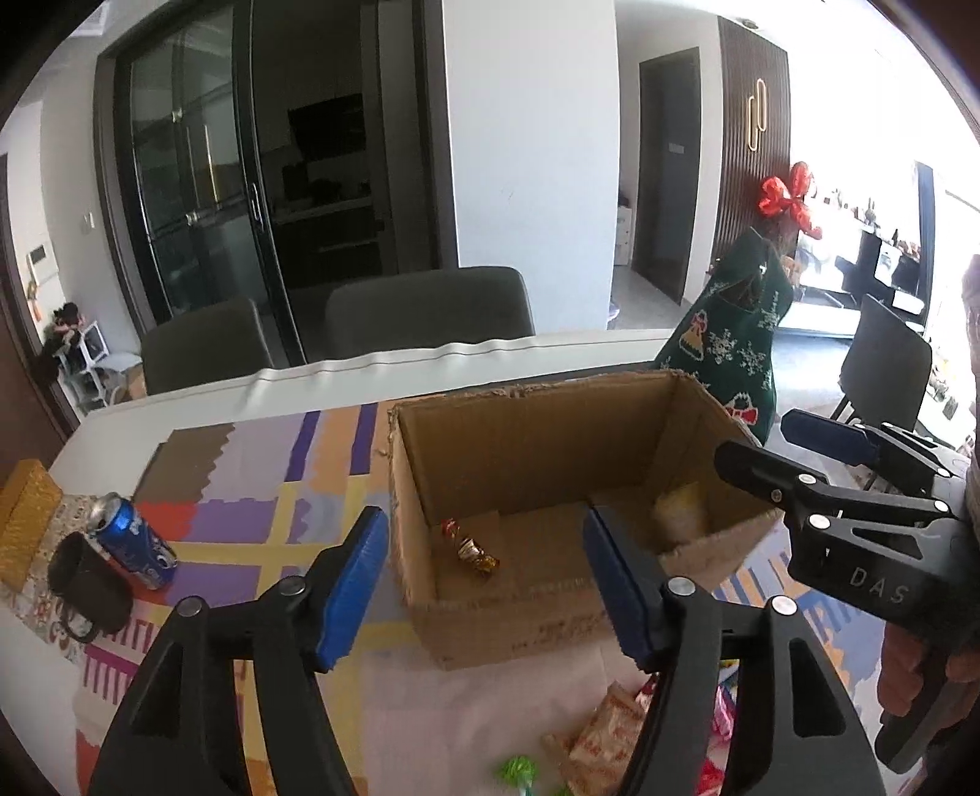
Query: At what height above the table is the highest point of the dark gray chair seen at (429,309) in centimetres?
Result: 9.8
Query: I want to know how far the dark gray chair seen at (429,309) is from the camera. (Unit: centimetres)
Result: 62.6
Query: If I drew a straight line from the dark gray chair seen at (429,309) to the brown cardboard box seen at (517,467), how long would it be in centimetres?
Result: 41.2
